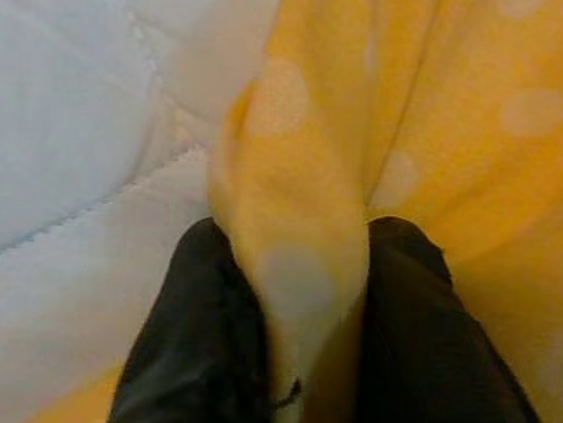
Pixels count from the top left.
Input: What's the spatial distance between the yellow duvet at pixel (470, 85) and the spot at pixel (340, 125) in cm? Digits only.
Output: 2.9
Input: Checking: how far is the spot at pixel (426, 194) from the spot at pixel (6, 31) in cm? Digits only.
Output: 7.9
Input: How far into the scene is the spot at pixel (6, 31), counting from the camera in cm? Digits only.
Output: 9.3
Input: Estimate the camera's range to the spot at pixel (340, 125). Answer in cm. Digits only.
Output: 7.7
